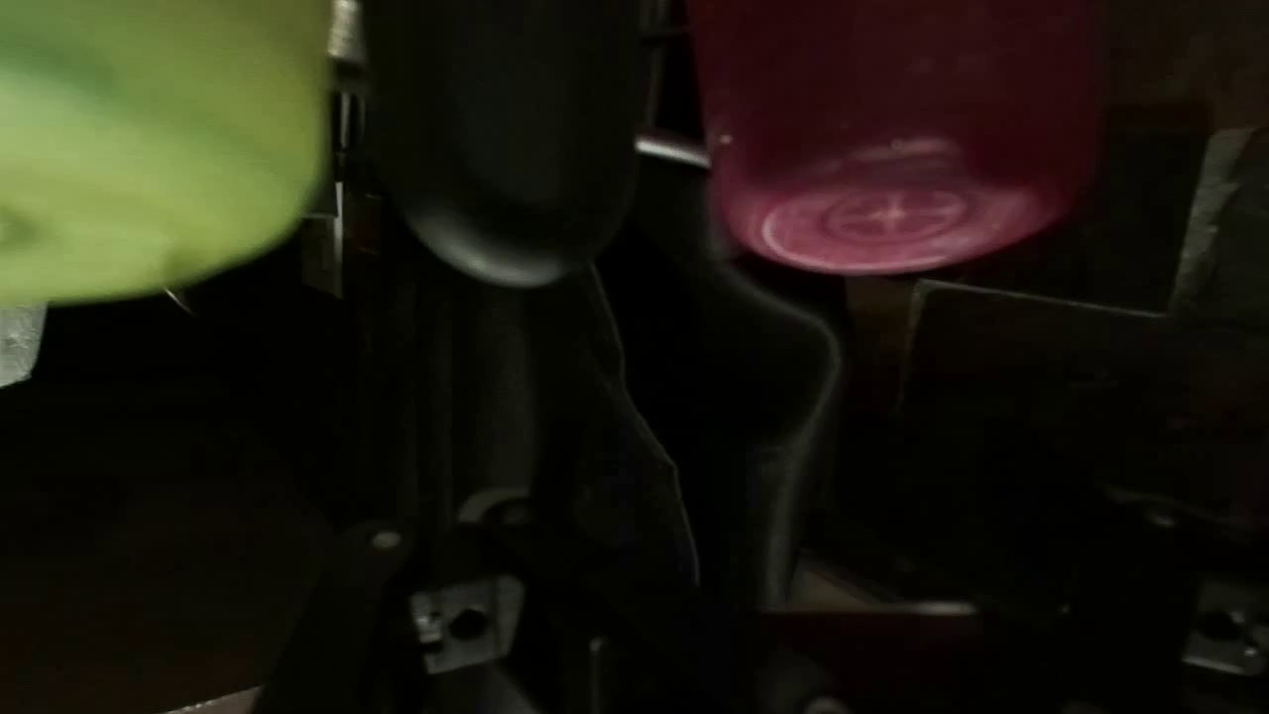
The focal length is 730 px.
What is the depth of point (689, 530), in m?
0.244
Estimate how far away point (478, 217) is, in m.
0.088
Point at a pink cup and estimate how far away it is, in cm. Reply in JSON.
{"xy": [896, 140], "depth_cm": 9.6}
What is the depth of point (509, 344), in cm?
29.0
